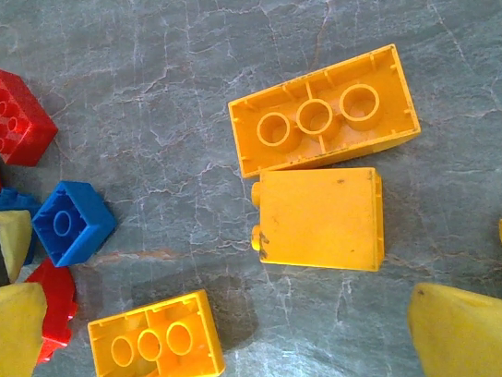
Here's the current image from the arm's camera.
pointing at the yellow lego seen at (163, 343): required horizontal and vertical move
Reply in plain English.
It needs 2.7 cm left and 6.1 cm down.
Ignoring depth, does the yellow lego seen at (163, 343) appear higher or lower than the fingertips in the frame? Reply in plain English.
In the frame, the yellow lego seen at (163, 343) appears lower than the fingertips.
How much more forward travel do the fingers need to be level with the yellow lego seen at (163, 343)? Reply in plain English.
3.5 cm or so.
